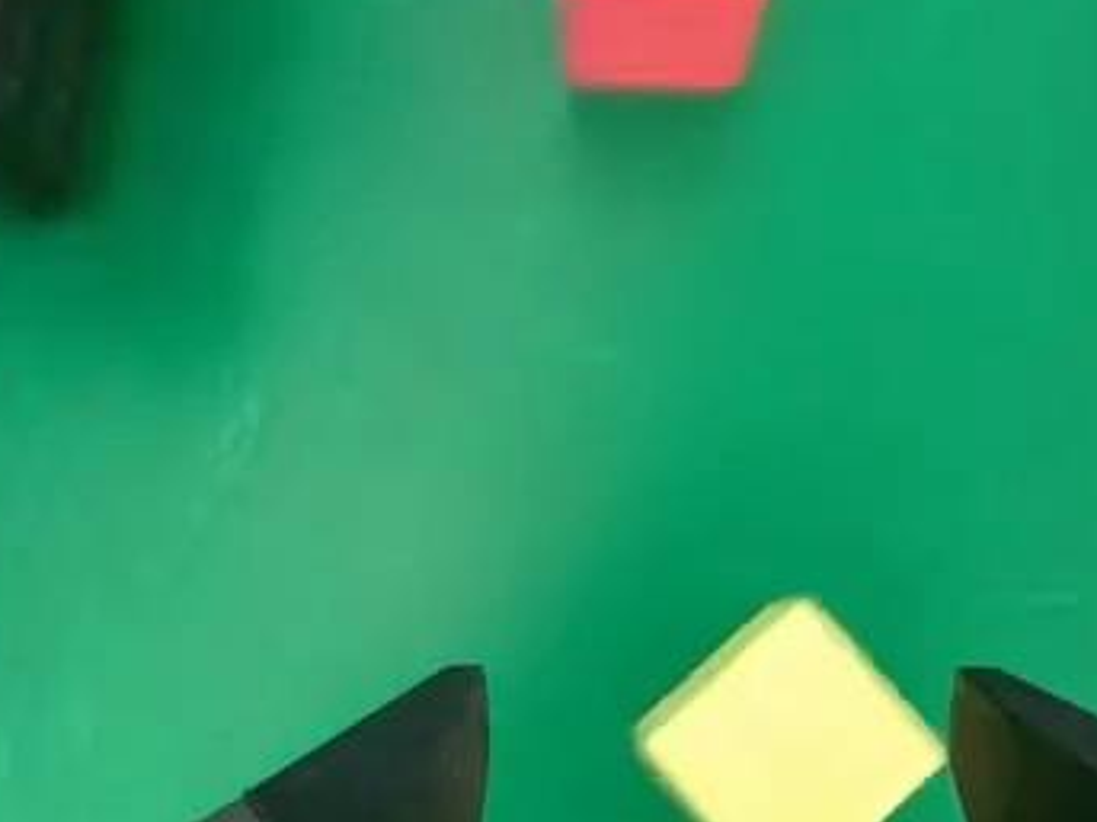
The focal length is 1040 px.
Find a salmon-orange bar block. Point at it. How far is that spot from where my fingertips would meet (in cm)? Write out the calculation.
Where the fingertips would meet: at (721, 725), depth ~ 11.0 cm
Salmon-orange bar block: at (657, 11), depth ~ 15.5 cm
Ahead = object depth - fingertip depth = 15.5 - 11.0 = 4.5 cm
Right of the fingertips ~ -0.5 cm
Down from the fingertips ~ -9.9 cm
Distance = sqrt(ahead**2 + right**2 + down**2) = sqrt(4.5**2 + (-0.5)**2 + (-9.9)**2) = 10.9 cm
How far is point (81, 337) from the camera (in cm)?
17.5
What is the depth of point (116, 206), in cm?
17.7
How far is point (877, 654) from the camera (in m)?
0.179
